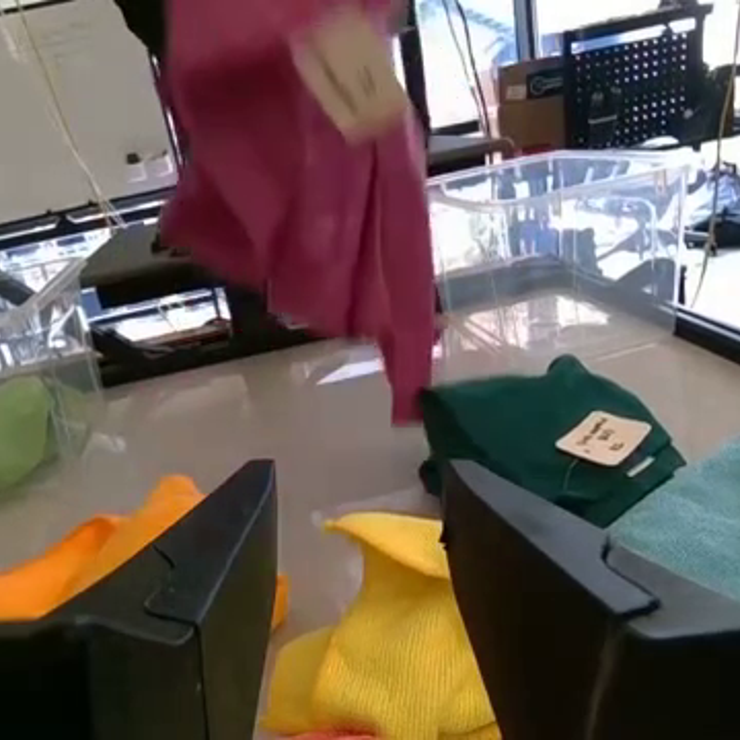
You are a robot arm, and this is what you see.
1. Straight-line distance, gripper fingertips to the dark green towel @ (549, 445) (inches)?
11.4 inches
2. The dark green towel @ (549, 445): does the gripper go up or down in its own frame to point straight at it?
down
